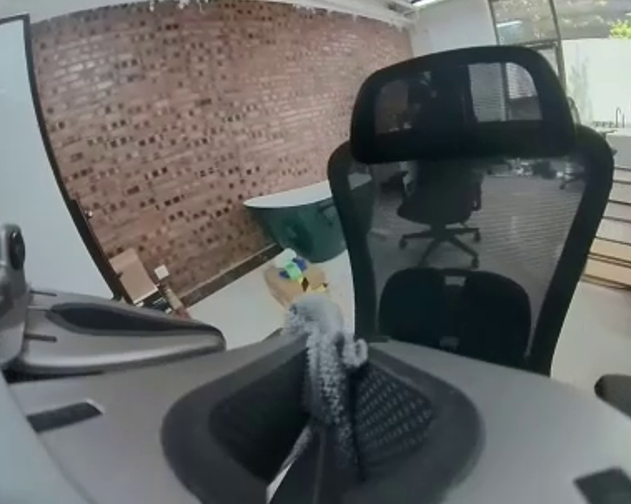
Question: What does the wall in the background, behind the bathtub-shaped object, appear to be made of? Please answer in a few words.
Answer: Reddish-brown bricks

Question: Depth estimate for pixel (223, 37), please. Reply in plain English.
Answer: It's roughly 1.52 m from the lens.

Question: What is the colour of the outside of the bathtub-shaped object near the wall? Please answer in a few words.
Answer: Dark green

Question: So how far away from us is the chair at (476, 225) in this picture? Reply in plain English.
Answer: Close to 0.38 m.

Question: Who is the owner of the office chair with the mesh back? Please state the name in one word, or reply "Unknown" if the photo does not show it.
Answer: Unknown

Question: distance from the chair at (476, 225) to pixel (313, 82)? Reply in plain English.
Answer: ~2.46 m

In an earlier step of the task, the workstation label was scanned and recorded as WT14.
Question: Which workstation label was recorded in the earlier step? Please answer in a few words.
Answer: WT14

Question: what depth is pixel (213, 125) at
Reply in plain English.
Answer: It's about 1.73 m away.

